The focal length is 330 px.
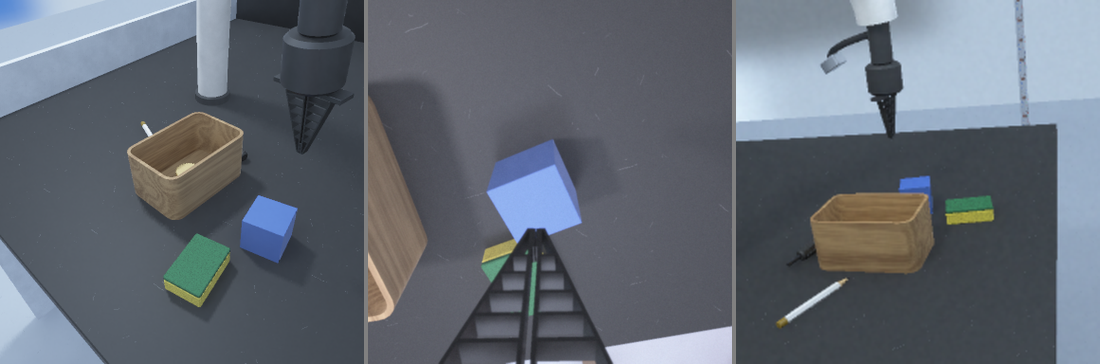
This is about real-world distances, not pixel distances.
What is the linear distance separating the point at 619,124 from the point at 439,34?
172 mm

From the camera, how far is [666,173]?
12.91 inches

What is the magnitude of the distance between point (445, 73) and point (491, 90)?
0.131 ft

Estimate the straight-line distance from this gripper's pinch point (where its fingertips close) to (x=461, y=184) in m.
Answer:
0.179

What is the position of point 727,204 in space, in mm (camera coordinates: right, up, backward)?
(193, -25, -346)

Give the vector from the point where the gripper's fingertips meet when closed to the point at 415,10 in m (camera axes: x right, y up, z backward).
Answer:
(-0.098, 0.162, -0.088)

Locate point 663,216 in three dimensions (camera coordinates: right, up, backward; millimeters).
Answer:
(123, -37, -351)

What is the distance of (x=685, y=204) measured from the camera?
345mm

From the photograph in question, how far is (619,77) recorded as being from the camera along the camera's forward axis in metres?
0.284

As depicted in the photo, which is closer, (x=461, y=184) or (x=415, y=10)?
(x=415, y=10)

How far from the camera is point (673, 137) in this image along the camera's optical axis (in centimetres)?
31.0

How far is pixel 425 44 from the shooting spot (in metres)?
0.270

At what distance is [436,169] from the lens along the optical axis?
0.321 meters

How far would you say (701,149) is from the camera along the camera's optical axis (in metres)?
0.316

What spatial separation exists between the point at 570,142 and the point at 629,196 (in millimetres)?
88

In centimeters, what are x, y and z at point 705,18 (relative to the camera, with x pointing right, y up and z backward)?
(12.8, 13.4, -26.4)

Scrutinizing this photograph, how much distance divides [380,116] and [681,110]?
273mm

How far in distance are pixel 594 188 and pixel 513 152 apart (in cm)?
8.9

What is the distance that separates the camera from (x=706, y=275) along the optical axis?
1.284 feet

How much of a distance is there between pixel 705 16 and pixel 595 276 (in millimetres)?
288

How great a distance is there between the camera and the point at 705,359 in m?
1.725
